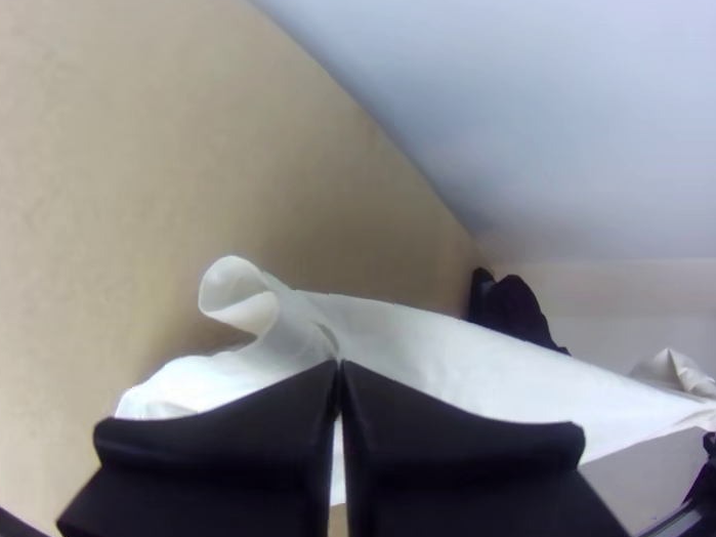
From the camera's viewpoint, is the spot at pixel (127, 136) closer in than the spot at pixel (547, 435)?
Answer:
nope
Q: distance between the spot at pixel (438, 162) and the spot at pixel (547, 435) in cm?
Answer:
62.9 cm
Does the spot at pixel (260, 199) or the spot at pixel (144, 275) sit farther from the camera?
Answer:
the spot at pixel (260, 199)
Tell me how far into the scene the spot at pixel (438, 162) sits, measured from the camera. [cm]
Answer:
62.2 cm
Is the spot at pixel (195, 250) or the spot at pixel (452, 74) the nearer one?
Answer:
the spot at pixel (195, 250)
